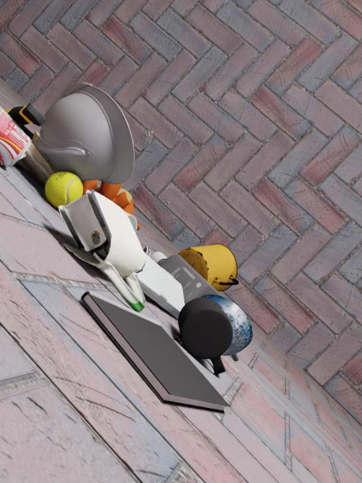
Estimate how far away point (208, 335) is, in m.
0.92
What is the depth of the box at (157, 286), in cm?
106.4
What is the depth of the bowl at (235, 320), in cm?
104.0
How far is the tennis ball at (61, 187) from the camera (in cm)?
106.9
